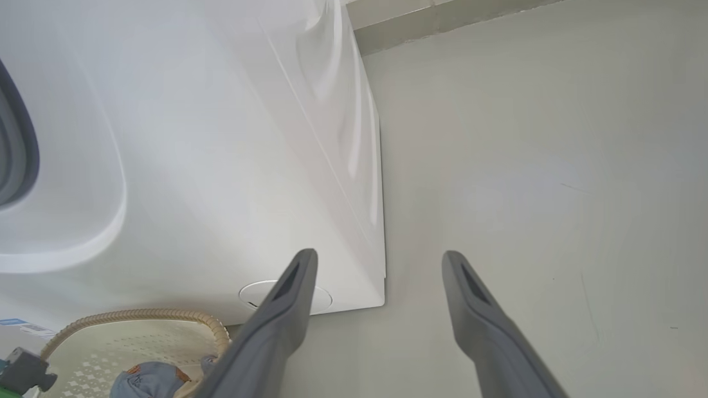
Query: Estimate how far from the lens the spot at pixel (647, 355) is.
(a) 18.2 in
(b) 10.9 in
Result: (b) 10.9 in
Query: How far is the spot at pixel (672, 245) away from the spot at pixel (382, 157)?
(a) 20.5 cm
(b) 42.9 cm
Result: (b) 42.9 cm
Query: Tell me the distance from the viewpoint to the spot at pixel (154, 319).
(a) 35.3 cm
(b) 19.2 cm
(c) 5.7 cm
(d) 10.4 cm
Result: (a) 35.3 cm
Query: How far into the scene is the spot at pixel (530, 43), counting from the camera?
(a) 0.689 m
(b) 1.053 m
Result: (a) 0.689 m
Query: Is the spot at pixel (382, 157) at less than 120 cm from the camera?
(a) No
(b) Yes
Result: (b) Yes
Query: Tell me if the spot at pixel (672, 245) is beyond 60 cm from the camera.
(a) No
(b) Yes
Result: (a) No
